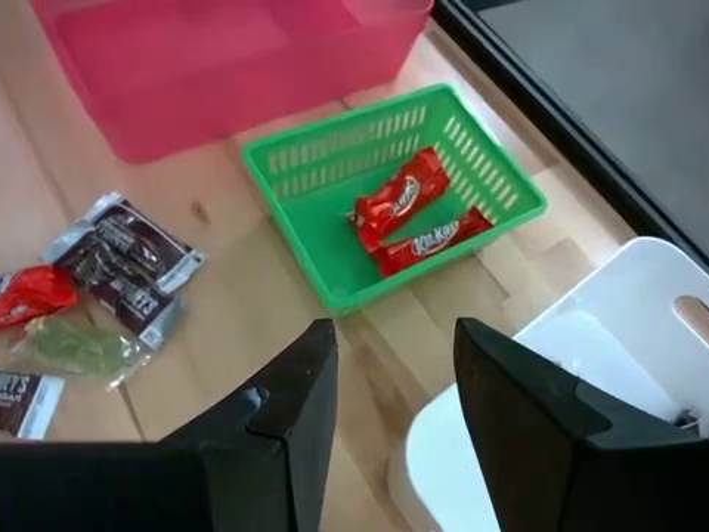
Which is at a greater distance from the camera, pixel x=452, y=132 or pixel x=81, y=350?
pixel x=452, y=132
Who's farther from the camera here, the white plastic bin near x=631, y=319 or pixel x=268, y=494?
white plastic bin near x=631, y=319
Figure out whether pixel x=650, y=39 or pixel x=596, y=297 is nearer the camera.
pixel x=596, y=297
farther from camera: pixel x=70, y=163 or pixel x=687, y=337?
pixel x=70, y=163
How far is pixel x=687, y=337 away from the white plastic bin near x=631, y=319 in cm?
3.1
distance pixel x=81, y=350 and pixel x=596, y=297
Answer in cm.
30.3
